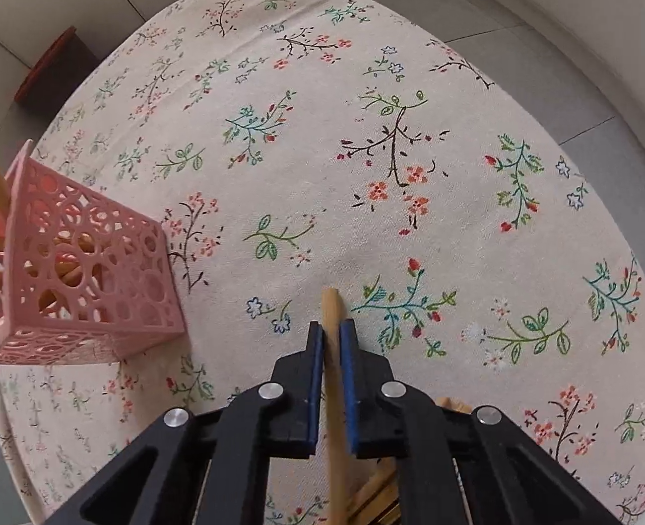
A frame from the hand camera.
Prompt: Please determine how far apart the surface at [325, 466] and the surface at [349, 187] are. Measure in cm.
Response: 13

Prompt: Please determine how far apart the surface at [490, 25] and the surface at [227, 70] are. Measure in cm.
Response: 63

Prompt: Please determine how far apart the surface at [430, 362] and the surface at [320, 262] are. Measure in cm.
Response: 6

